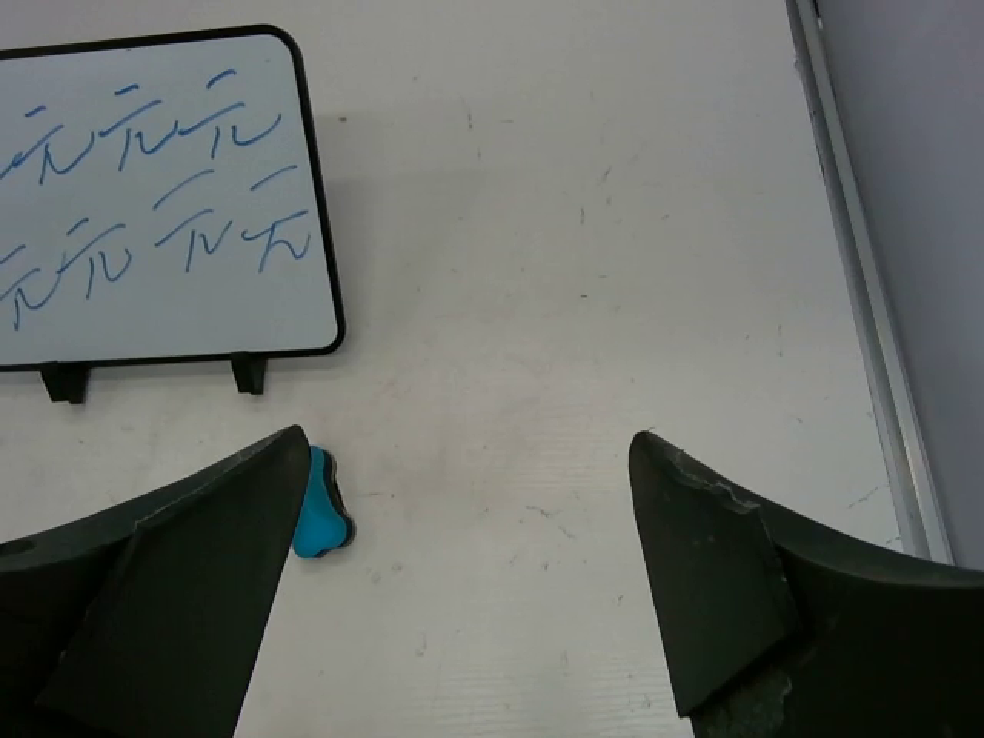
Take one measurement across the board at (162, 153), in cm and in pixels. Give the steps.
Real size: about 20.9 cm
Edge pixels: (156, 37), (173, 358)
Size in pixels = sqrt((173 - 156)^2 + (358 - 37)^2) = 321 px
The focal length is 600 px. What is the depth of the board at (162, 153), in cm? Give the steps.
Depth = focal length * real size / size in pixels = 600 * 20.9 / 321 = 39.1 cm
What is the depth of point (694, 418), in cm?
41.7
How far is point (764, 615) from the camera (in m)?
0.078
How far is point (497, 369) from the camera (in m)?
0.441
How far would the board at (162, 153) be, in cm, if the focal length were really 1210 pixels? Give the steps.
Depth = focal length * real size / size in pixels = 1210 * 20.9 / 321 = 78.8 cm
